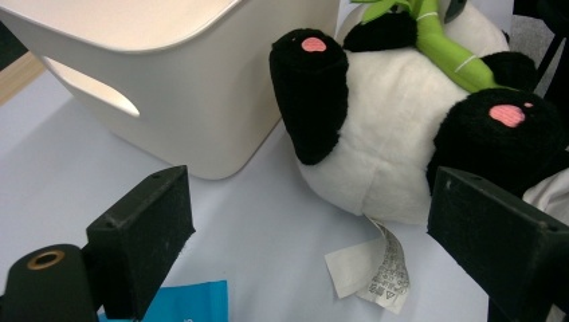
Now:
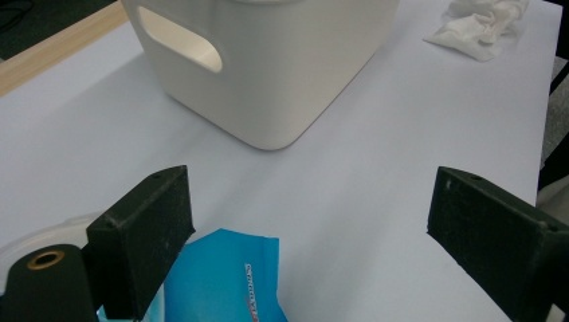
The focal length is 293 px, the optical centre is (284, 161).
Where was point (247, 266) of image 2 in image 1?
[187, 321]
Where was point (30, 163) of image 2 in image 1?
out of view
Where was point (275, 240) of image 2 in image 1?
[223, 283]
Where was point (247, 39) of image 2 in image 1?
[150, 88]
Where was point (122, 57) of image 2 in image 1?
[63, 96]
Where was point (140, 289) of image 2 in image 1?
on the gripper
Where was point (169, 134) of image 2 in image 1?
[116, 175]
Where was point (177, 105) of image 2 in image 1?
[123, 141]
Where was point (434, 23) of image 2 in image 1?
hidden
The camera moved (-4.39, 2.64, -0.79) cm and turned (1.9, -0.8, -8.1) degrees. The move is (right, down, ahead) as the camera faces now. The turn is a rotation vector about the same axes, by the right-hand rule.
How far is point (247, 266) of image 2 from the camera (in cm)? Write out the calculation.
Match in image 1: (187, 321)
Lens distortion: small
With the camera's turn undone = (187, 321) rotated by (-1.9, 0.8, 8.1) degrees = (167, 318)
Disparity in x = 167 − 247 = -80 px
Pixels from centre = 167 − 284 = -117 px
Depth = (focal length × move right − pixels from centre × move ahead) / disparity = (293 × (-4.39) − (-117) × (-0.79)) / (-80) = (-1286.27 − 92.43) / (-80) = -1378.7 / (-80) = 17.2 cm
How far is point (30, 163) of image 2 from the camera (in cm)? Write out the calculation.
Match in image 1: out of view, so can't triangulate
Depth by eye ≈ 26.5 cm
